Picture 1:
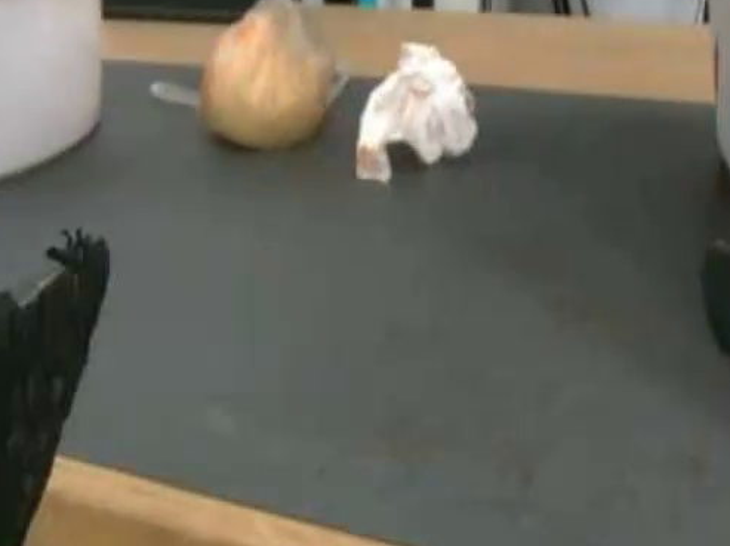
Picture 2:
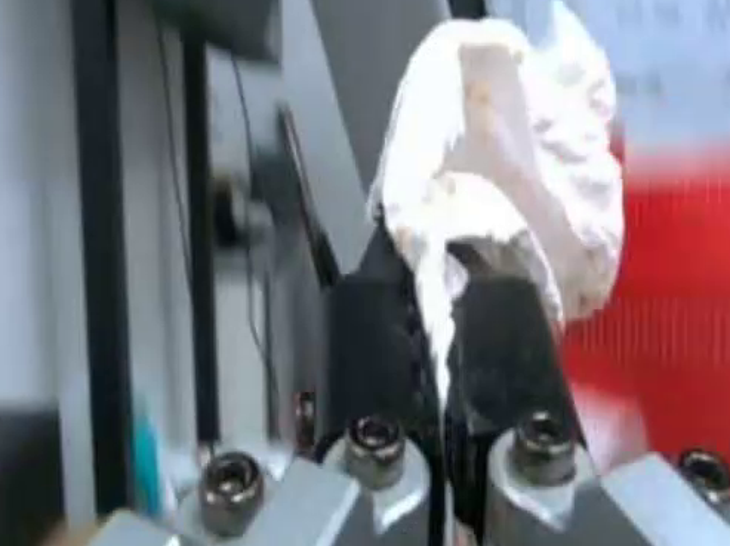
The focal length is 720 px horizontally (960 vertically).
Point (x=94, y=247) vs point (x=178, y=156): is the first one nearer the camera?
Yes
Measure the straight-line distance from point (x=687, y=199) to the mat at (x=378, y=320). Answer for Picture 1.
7.9 inches
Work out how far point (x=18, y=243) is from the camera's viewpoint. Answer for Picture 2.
Around 32.5 inches.
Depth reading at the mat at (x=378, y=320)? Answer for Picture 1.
The depth is 12.3 inches.
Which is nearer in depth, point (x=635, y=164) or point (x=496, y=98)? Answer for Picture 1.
Point (x=635, y=164) sits closer.
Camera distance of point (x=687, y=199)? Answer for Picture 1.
15.8 inches or so.
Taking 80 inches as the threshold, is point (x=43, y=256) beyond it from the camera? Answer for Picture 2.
No
